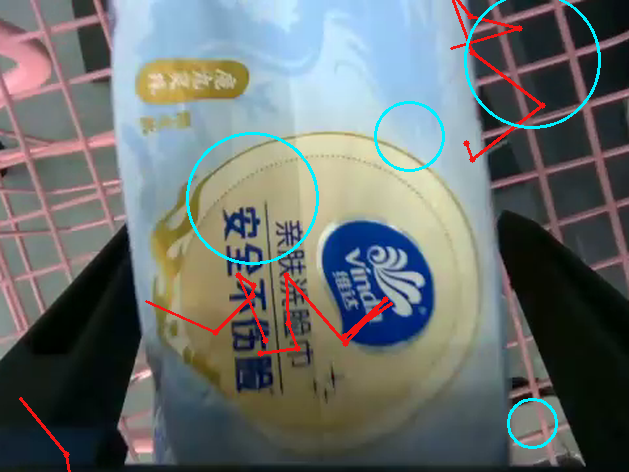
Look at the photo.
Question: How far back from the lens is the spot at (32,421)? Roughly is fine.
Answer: 7cm

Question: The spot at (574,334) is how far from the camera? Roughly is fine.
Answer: 9cm

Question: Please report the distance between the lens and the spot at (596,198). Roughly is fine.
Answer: 28cm

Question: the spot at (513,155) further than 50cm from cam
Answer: no

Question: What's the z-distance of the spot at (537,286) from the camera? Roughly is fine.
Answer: 10cm

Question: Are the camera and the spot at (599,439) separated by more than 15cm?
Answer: no

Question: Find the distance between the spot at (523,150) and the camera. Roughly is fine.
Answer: 29cm

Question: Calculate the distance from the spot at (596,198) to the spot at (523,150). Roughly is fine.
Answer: 6cm

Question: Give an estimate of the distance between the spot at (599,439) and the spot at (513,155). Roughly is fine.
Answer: 25cm

